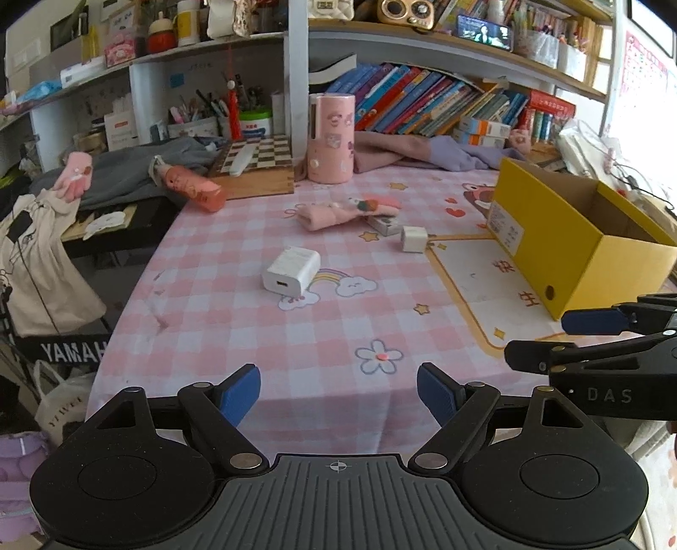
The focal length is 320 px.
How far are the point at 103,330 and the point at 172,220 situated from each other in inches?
33.67

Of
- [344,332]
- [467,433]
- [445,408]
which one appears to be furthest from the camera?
[344,332]

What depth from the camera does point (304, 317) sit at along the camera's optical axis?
29.2 cm

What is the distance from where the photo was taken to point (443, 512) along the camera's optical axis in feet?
0.144

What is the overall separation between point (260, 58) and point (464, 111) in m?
0.586

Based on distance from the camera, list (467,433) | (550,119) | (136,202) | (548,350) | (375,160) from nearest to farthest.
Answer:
(467,433), (548,350), (136,202), (375,160), (550,119)

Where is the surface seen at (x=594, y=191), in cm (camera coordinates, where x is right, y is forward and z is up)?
(44.4, 39.9, 17.5)

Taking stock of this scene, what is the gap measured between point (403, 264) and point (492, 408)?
29.0 centimetres

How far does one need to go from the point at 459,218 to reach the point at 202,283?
38.0 centimetres

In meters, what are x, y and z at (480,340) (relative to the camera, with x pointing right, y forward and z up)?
(0.131, 0.274, -0.046)

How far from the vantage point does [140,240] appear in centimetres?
42.5

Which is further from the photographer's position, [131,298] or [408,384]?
[131,298]

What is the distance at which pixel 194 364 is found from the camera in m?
0.244

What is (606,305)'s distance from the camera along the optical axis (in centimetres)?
28.3

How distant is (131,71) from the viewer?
49.1 centimetres

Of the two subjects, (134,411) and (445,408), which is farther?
(445,408)

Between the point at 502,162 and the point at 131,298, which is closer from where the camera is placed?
the point at 131,298

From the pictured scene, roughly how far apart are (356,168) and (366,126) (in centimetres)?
21.1

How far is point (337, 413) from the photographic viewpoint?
0.796 feet

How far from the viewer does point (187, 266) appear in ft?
1.138

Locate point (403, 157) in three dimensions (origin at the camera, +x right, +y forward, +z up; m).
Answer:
(0.141, 0.646, 0.297)

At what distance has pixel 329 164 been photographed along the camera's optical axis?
0.516 m

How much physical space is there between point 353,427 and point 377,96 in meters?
0.718
